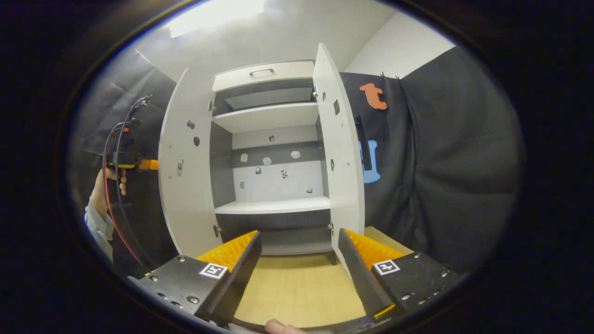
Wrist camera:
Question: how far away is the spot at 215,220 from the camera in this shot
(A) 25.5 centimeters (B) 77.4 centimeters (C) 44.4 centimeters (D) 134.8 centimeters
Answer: C

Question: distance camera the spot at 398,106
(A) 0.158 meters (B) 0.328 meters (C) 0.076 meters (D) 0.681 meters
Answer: D

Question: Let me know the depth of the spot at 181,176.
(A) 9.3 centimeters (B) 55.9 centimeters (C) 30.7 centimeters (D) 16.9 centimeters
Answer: C

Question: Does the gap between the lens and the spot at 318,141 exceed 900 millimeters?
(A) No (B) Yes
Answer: A

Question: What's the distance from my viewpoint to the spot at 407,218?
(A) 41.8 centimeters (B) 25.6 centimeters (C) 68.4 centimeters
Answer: C

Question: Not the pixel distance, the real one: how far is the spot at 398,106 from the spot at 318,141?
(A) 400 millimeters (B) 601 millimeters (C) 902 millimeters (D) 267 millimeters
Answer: B

